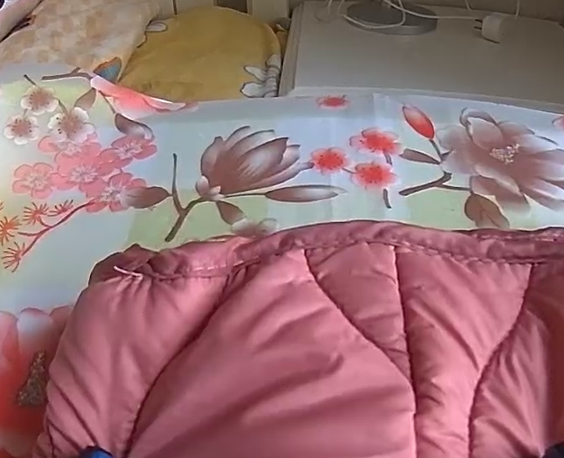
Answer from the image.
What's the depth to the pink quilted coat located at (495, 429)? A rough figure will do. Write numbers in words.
Four inches

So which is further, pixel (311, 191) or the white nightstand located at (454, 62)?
The white nightstand located at (454, 62)

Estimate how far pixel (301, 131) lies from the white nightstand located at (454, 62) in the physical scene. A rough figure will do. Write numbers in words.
Twenty inches

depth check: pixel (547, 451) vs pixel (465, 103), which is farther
Pixel (465, 103)

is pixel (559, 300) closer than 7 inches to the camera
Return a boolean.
True

